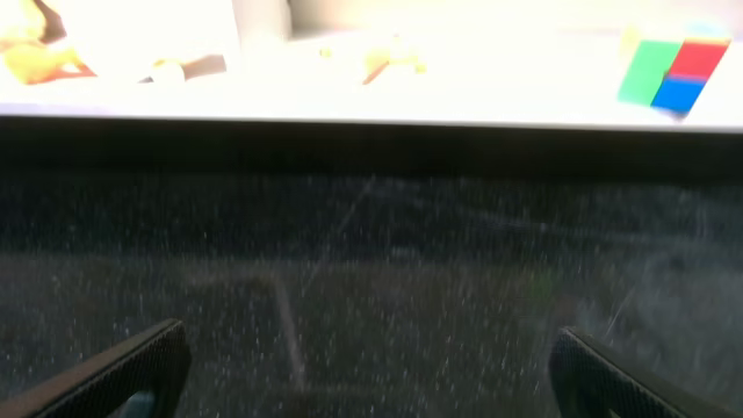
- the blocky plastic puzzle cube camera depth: 25.7 centimeters.
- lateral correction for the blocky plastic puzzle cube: Right.
